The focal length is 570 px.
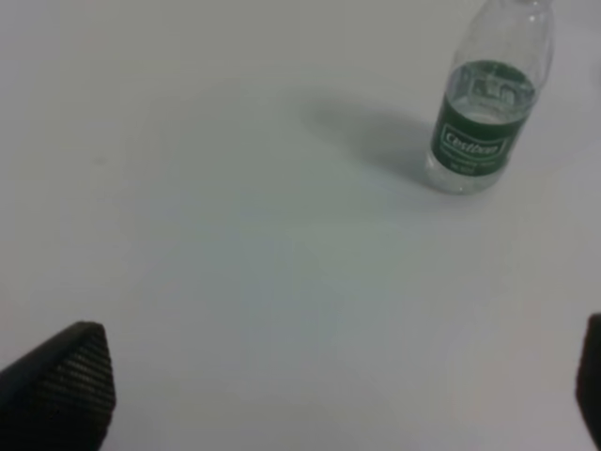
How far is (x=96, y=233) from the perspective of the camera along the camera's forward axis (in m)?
0.356

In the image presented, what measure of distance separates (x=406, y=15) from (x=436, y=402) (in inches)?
13.20

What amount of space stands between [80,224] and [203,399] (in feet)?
0.469

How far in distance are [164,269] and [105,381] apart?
21.8 cm

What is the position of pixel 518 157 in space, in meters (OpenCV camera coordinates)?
(0.146, -0.049, 0.395)

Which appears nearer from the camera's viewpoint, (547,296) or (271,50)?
(547,296)

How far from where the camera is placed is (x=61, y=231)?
357 millimetres

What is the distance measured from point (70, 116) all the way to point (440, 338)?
0.300 m

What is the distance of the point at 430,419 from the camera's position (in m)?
0.287

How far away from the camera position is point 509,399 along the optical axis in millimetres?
293

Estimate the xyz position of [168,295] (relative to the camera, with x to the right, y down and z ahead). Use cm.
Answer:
(-8.0, 3.9, 33.0)

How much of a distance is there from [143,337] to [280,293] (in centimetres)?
7.9

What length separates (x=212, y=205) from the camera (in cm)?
36.9

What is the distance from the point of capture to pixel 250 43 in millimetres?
467

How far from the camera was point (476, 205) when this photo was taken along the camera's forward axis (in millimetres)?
369

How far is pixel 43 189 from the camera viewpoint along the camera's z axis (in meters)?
0.377

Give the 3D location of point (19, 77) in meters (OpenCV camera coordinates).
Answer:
(-0.221, -0.116, 0.443)

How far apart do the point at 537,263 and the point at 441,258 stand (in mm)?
56

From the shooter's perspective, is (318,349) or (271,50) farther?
(271,50)

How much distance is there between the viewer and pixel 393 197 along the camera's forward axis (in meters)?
0.373

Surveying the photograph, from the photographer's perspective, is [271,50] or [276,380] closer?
[276,380]
